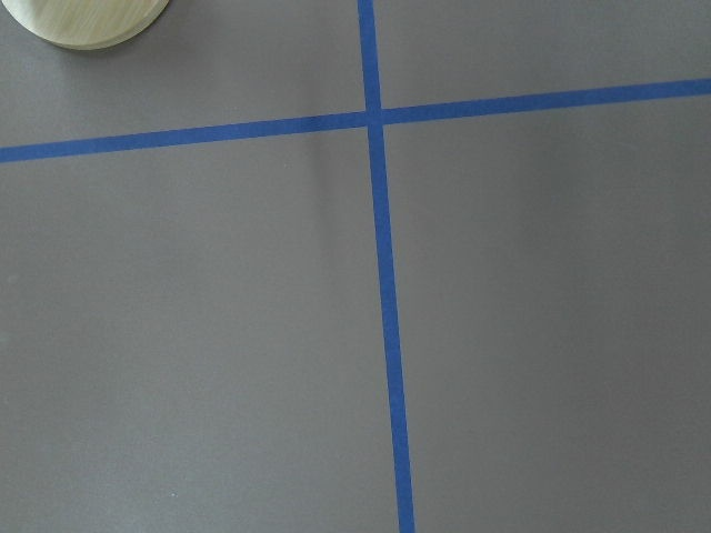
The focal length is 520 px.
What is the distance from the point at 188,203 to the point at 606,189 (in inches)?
10.44

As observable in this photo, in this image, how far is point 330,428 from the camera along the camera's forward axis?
0.335 meters

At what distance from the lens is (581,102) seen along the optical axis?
1.051ft

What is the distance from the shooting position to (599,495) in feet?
1.066

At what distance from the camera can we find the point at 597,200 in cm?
32.1

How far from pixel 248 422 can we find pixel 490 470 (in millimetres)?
159

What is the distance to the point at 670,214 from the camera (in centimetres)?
31.8

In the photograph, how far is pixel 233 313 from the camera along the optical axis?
337mm

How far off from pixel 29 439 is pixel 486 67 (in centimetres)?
38.8

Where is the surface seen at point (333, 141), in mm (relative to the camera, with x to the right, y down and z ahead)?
(-14, -82, 331)

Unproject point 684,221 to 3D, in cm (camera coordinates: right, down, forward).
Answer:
(20.3, -3.0, 31.8)

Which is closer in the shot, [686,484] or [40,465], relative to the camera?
[686,484]

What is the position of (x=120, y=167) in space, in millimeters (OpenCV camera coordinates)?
(-155, -67, 340)

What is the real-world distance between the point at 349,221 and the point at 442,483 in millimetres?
179

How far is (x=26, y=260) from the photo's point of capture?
0.346 meters

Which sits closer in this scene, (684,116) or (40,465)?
(684,116)

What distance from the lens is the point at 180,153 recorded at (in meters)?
0.337

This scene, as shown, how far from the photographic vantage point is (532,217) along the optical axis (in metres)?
0.324

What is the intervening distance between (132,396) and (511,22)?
34.3cm

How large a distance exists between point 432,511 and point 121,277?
254 millimetres
